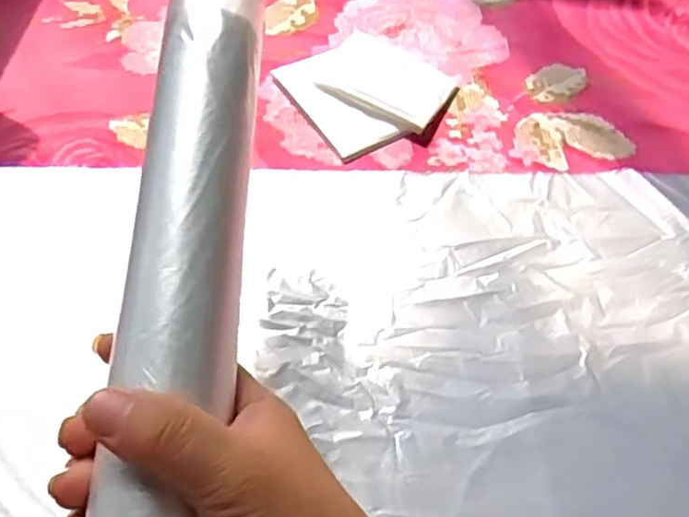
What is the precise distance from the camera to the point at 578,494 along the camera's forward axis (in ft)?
1.076

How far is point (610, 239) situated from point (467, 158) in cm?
10.0

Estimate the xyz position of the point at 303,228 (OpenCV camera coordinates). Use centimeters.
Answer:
(-2.3, -1.7, 39.6)

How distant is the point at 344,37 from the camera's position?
1.614ft

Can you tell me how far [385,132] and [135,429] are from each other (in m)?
0.295

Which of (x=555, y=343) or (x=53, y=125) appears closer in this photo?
(x=555, y=343)

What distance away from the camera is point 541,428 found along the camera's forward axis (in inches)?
13.52

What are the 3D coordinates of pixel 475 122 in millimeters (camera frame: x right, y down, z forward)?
(87, -91, 458)

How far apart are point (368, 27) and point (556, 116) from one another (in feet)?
0.491

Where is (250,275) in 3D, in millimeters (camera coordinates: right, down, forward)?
(-51, 9, 372)

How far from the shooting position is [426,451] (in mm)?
333

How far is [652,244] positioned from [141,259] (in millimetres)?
310

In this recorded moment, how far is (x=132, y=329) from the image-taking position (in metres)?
0.223

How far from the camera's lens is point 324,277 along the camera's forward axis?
37.8 centimetres

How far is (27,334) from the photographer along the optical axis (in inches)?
14.00

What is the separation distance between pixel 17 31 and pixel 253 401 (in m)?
0.358

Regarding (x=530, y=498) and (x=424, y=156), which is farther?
(x=424, y=156)

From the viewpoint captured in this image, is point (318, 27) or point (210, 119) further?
point (318, 27)

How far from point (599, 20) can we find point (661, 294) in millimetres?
241

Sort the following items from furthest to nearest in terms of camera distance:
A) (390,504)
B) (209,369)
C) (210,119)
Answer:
(390,504), (210,119), (209,369)

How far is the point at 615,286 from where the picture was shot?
39.6 centimetres

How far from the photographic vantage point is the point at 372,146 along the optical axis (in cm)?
43.7

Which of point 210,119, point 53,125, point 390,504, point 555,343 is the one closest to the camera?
point 210,119
